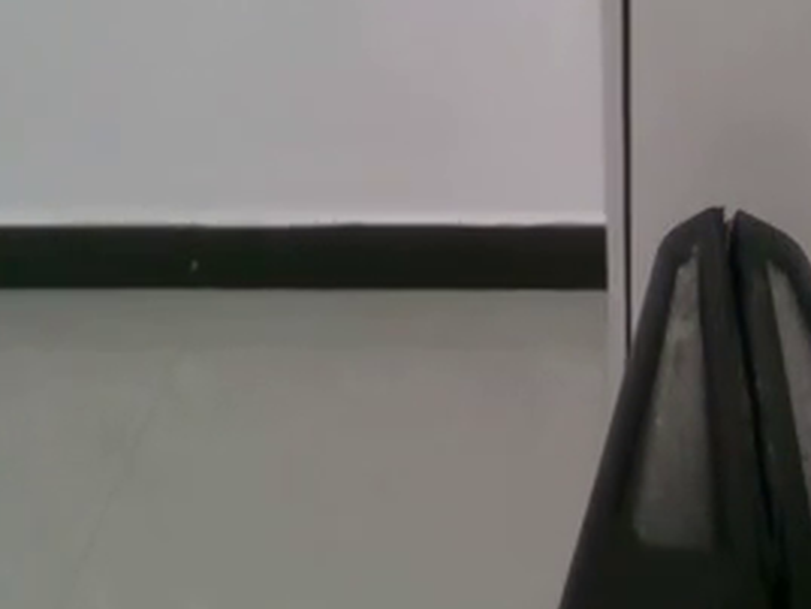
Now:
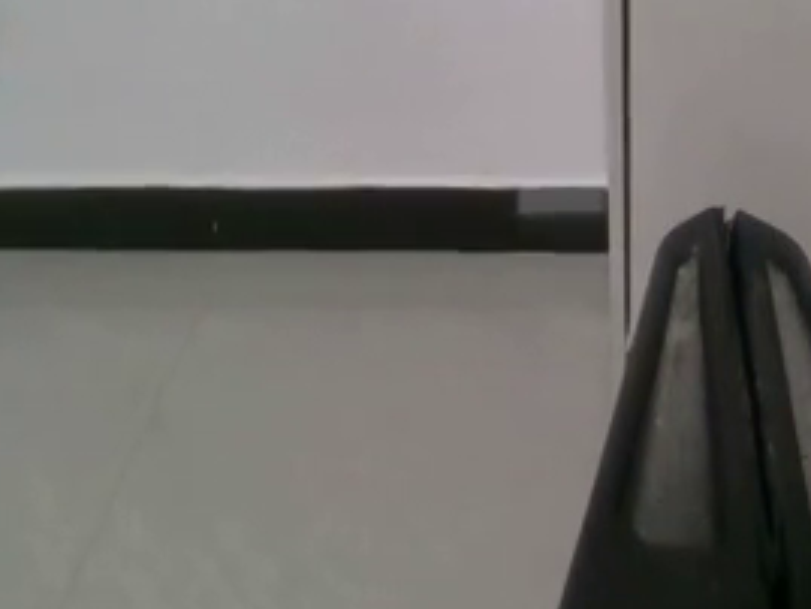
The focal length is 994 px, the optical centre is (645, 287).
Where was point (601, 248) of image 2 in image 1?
[602, 284]
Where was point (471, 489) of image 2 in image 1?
[463, 555]
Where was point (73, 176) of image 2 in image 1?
[44, 213]
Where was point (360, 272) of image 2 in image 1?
[347, 314]
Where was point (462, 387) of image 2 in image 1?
[454, 441]
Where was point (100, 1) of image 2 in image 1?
[68, 32]
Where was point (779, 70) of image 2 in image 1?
[797, 126]
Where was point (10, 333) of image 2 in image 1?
out of view
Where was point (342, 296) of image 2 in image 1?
[327, 341]
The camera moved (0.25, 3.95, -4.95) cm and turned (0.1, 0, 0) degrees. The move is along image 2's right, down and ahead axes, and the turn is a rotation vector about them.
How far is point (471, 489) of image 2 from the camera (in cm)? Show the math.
Match in image 1: (463, 555)
Lens distortion: small
With the camera's turn undone = (463, 555) rotated by (-0.1, 0, 0) degrees = (463, 557)
Shift in y = 557 - 489 = 68 px
Pixels from centre = 557 - 287 = 270 px
Depth = (focal length * move down - pixels from centre * move ahead) / shift = (994 * 3.95 - 270 * (-4.95)) / 68 = (3926.3 - (-1336.5)) / 68 = 5262.8 / 68 = 77.4 cm
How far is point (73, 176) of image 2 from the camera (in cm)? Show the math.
Match in image 1: (44, 213)
Lens distortion: small
With the camera's turn undone = (44, 213) rotated by (-0.1, 0, 0) degrees = (44, 215)
Shift in y = 215 - 176 = 39 px
Pixels from centre = 215 - 287 = -72 px
Depth = (focal length * move down - pixels from centre * move ahead) / shift = (994 * 3.95 - (-72) * (-4.95)) / 39 = (3926.3 - 356.4) / 39 = 3569.9 / 39 = 91.5 cm
